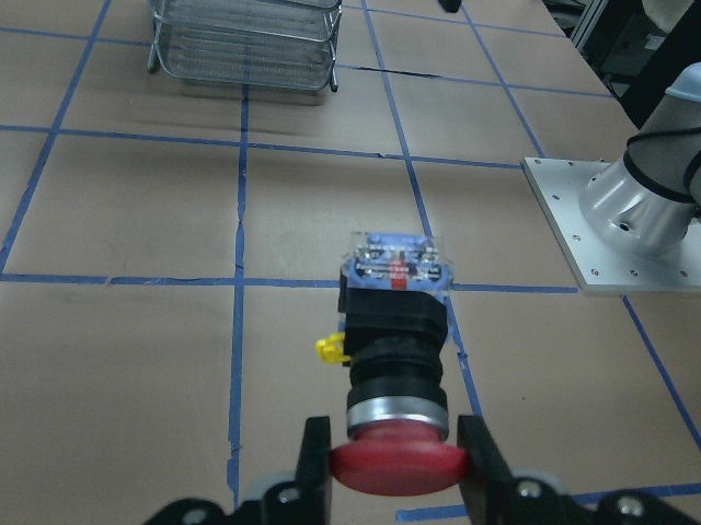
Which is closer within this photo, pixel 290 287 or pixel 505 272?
pixel 290 287

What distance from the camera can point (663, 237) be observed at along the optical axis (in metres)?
0.667

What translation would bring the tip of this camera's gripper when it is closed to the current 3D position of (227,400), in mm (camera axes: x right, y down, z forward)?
(-129, 69, 309)

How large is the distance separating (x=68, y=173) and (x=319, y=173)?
30.8 centimetres

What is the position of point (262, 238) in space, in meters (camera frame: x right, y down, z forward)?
(-0.108, -0.030, 0.601)

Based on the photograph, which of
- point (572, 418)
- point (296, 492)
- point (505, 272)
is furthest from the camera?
point (505, 272)

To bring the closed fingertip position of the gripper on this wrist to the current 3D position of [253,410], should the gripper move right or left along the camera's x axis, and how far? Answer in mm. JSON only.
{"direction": "left", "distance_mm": 105}

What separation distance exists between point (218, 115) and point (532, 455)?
59.6 centimetres

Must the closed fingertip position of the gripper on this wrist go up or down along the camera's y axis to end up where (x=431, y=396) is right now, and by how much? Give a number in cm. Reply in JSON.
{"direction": "up", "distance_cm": 2.0}

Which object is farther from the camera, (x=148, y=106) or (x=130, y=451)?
(x=148, y=106)

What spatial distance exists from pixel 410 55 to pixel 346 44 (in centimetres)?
12.2

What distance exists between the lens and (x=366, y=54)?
36.61 inches

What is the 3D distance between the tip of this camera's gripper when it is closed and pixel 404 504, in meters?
0.320

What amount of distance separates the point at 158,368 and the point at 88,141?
0.344m

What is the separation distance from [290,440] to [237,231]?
0.258 m

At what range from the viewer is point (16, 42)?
751 mm

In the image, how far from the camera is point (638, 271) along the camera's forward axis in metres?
0.674

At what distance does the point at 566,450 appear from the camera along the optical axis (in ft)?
1.650

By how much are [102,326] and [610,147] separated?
843mm

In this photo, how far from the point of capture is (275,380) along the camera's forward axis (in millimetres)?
491

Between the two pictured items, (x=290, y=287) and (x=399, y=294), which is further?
(x=290, y=287)

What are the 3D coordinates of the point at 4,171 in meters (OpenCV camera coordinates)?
(-0.407, -0.109, 0.591)

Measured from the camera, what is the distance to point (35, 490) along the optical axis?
0.394 m

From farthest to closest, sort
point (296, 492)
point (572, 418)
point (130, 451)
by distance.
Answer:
point (572, 418) > point (130, 451) > point (296, 492)

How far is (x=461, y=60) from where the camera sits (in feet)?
3.234

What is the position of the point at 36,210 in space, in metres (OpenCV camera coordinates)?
(-0.352, -0.060, 0.563)

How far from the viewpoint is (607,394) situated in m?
0.555
